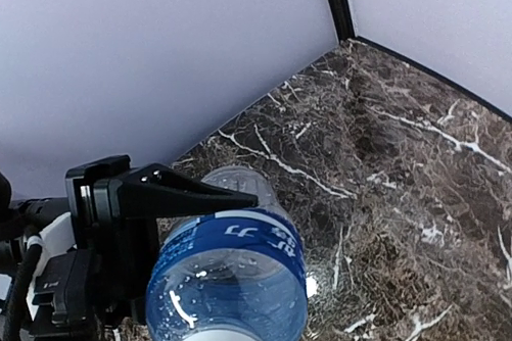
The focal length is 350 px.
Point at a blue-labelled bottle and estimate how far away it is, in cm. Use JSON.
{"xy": [227, 298], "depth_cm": 12.0}
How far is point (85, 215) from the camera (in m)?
0.182
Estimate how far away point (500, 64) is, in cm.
37.4
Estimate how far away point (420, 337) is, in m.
0.327
